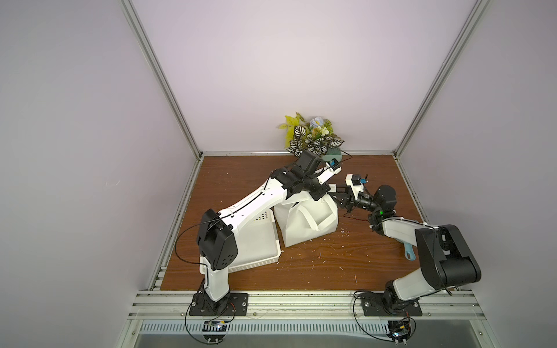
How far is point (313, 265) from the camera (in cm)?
83.9
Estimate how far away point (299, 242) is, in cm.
87.6
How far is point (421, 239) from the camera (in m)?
0.485
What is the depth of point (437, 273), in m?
0.447
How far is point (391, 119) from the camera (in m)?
1.076
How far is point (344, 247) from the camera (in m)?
0.882
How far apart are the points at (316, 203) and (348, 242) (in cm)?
24.5
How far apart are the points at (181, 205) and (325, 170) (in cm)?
79.3
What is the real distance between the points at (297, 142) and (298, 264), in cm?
51.1
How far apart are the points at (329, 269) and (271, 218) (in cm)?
30.5
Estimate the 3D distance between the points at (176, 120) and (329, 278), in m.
1.007
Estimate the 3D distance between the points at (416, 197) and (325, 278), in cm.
66.9
